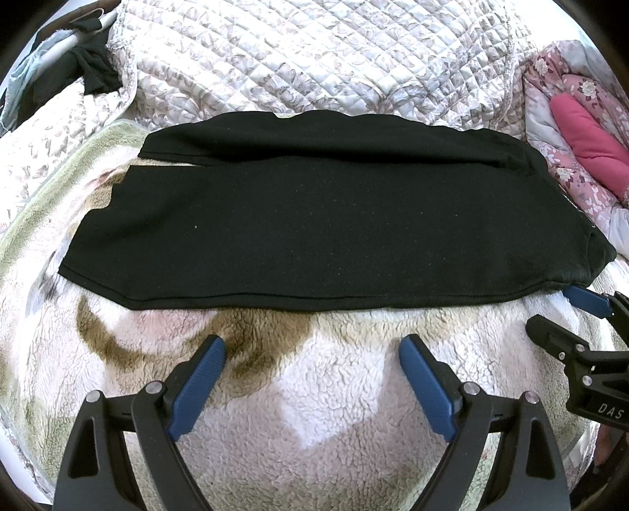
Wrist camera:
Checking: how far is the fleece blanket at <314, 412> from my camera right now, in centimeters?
8.9
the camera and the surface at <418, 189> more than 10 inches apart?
No
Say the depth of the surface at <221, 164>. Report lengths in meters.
0.220
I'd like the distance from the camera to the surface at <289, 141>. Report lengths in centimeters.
21.5
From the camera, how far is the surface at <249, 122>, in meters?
0.247
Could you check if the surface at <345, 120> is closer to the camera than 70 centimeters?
Yes
